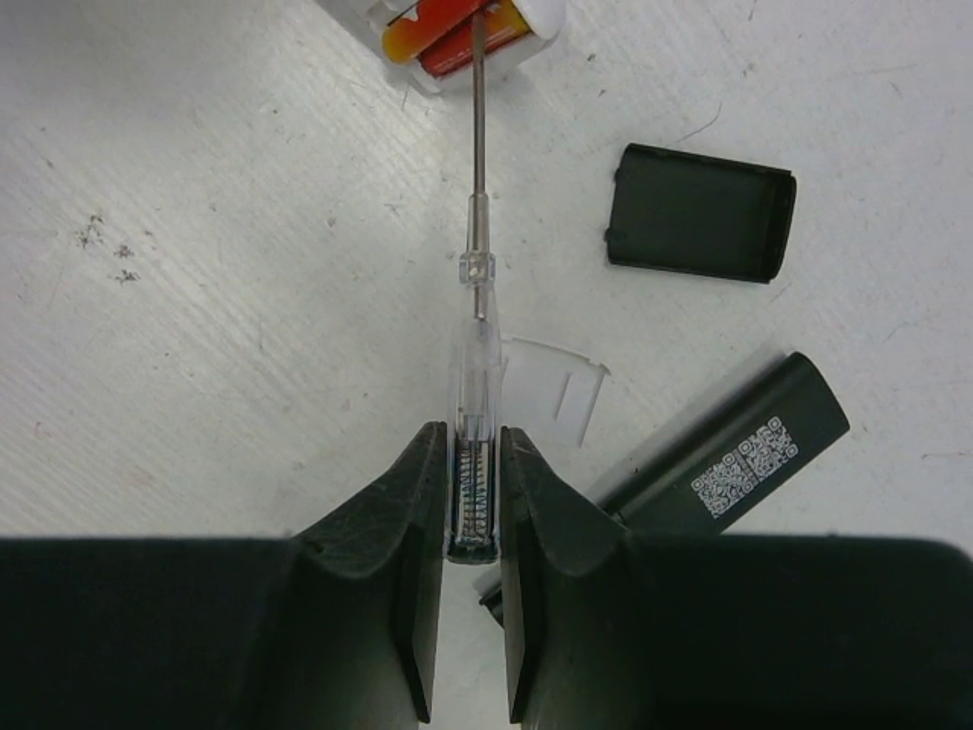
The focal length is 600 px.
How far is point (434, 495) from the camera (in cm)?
10.0
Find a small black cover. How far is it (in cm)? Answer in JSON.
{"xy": [690, 213], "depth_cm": 20.7}
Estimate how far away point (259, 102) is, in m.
0.182
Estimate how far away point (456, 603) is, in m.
0.227
